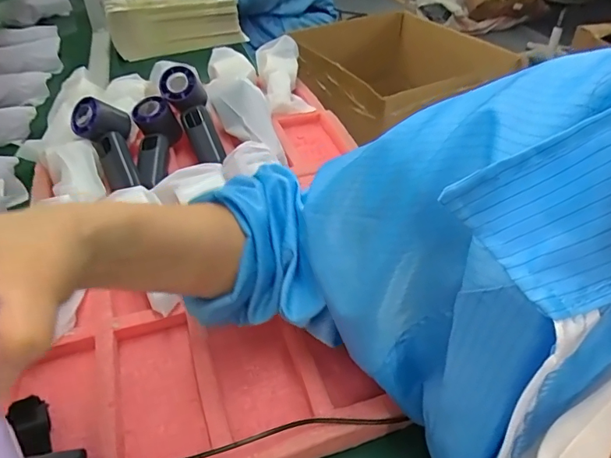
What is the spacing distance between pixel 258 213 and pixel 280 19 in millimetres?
1181

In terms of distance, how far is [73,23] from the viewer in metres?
1.22

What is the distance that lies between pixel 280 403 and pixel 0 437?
237 mm

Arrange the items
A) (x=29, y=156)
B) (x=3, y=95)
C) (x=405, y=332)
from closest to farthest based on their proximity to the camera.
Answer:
(x=405, y=332) < (x=29, y=156) < (x=3, y=95)

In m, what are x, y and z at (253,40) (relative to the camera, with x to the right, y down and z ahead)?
(-0.153, -0.557, 1.363)

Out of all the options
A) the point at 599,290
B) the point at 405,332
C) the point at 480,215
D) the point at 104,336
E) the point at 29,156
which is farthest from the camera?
the point at 29,156

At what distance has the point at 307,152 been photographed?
68.4 centimetres

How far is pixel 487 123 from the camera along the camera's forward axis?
0.22 meters

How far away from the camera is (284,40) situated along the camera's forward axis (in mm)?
800

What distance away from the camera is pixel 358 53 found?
1.35 meters

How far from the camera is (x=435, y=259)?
0.27 m

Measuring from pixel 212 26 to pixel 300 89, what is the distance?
33.5 centimetres

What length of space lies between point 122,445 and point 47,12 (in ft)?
3.80

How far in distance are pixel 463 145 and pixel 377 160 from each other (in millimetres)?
68

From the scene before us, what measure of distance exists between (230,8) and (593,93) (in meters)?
0.96

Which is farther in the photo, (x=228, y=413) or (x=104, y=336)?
(x=104, y=336)

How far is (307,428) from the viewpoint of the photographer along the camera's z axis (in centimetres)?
35.5

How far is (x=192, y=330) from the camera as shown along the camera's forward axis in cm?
42.1

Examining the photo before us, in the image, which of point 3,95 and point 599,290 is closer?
point 599,290

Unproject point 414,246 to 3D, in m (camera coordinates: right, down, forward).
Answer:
(0.063, 0.010, 0.267)

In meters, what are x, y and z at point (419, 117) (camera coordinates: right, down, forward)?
(0.070, -0.069, 0.284)

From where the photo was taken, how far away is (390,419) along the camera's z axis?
36.3 centimetres

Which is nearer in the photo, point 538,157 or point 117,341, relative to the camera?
point 538,157
